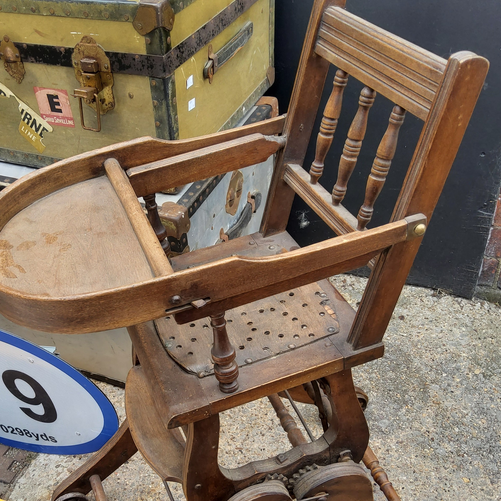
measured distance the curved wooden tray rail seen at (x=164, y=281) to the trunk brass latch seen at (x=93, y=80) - 46.3 cm
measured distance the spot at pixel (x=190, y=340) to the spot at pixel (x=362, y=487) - 29.1 cm
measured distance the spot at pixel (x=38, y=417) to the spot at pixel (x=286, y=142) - 53.8 cm
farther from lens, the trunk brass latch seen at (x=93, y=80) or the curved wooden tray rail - The trunk brass latch
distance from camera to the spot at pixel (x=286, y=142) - 109.9 cm
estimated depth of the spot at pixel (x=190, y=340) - 108.5 cm
